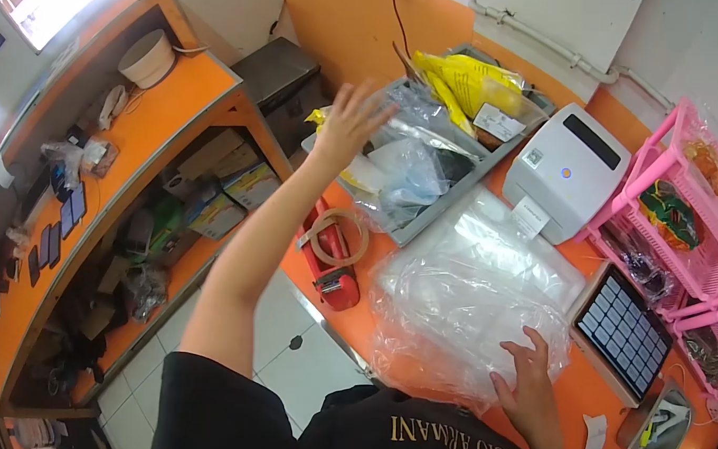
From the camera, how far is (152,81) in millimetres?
956

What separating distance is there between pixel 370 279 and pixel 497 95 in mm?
414

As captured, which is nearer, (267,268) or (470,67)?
(267,268)

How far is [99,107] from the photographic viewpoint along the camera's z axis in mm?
922

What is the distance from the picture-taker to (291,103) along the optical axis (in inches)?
59.28

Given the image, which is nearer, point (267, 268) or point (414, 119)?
point (267, 268)

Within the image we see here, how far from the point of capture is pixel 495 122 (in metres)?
0.554

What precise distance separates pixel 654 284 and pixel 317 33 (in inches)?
64.63

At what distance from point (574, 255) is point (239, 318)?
0.619m

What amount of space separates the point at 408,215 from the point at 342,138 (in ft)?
0.562

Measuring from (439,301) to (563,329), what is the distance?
221mm

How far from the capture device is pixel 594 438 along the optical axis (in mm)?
391

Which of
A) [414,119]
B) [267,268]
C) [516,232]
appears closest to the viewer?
[267,268]

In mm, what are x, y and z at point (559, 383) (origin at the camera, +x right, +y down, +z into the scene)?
(367, 284, 455)

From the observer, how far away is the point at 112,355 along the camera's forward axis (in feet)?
4.333

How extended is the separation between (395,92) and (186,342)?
0.591m

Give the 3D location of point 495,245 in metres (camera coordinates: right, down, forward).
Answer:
(0.250, 0.036, 0.555)

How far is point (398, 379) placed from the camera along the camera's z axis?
473 millimetres

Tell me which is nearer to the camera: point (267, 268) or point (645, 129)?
point (267, 268)

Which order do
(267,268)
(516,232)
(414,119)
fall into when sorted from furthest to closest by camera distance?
(414,119) > (516,232) > (267,268)

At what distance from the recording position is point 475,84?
1.776 ft

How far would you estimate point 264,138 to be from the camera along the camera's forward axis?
110.7 cm

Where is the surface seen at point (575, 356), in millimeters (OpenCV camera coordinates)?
(394, 233, 455)
